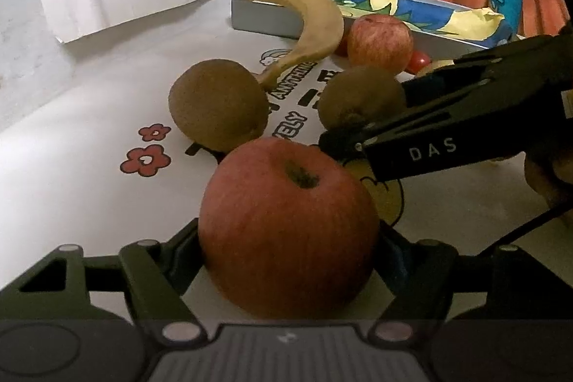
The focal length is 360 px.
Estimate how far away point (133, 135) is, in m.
0.230
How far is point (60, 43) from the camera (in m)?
0.252
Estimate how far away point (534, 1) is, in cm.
73.0
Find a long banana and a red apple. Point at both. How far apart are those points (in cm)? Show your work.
Long banana: at (323, 23), depth ≈ 31.6 cm
Red apple: at (288, 228), depth ≈ 10.6 cm
Offset in the image plane ≈ 13.5 cm
Depth offset = 31.6 - 10.6 = 21.0 cm
Distance = √(offset in the image plane² + depth offset²) = √(13.5² + 21.0²) = 25.0 cm
